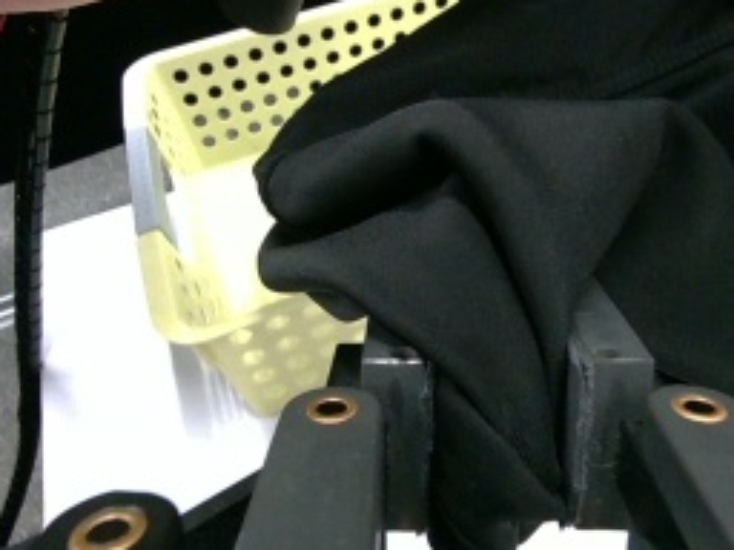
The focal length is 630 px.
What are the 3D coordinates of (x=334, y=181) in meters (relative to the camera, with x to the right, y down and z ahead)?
(-0.005, -0.014, 0.094)

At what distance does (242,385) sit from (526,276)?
0.664 feet

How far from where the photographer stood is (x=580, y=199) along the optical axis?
89mm

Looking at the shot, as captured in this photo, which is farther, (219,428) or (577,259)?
(219,428)

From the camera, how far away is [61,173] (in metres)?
1.472

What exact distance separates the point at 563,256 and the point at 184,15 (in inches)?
47.14

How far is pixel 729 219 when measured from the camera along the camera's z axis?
0.364 ft

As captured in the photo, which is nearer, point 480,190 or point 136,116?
point 480,190

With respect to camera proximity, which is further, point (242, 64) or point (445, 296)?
point (242, 64)

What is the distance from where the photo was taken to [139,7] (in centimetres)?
111.5

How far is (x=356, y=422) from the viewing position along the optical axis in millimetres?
70

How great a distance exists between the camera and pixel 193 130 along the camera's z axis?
0.394 meters

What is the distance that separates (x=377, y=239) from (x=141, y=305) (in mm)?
300

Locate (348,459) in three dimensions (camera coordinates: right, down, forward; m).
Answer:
(-0.002, 0.019, 0.064)

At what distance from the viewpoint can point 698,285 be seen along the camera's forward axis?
0.366 feet

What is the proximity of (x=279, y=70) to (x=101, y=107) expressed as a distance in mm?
1053

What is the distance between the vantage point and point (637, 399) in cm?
7.5

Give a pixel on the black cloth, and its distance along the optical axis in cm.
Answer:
(680, 170), 10.8 cm
